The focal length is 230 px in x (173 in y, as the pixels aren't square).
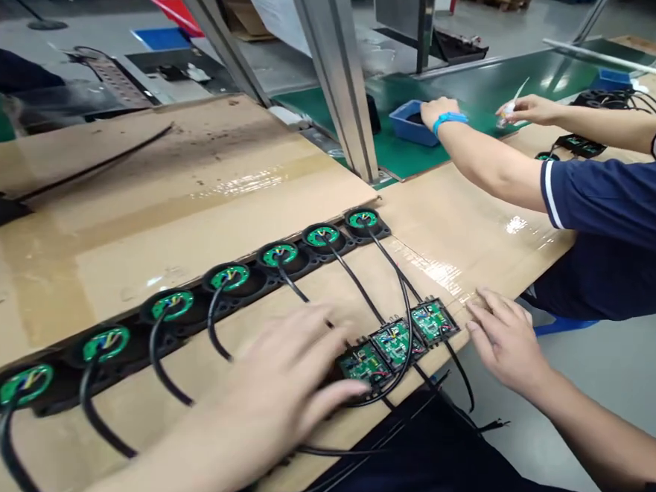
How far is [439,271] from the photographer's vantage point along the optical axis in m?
0.34

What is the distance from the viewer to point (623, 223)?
163 mm

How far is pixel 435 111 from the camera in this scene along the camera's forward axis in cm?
39.4

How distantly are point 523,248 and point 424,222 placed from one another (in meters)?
0.19

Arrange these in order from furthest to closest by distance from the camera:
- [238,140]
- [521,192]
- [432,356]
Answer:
[238,140]
[432,356]
[521,192]

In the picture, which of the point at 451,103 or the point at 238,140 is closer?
the point at 451,103

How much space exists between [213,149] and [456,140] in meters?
0.45

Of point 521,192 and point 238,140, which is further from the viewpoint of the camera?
point 238,140

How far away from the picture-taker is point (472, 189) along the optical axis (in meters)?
0.41

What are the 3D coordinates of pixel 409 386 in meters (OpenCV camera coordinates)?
(0.096, 0.234, 0.282)

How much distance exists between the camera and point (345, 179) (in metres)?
0.44

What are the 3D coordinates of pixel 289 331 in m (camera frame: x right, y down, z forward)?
(-0.029, 0.098, 0.237)

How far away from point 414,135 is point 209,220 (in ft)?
1.48

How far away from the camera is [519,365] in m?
0.20

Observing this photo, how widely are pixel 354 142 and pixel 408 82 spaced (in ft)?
2.11

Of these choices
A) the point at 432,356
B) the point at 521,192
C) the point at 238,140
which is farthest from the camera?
the point at 238,140

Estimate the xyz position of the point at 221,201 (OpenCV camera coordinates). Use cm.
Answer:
(-15.3, -9.6, 47.3)

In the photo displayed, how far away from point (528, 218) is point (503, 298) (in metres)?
0.24

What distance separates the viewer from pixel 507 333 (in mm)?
228

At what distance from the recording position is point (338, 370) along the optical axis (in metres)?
0.32

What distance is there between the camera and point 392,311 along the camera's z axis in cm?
33.7

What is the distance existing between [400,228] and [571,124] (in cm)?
49.7
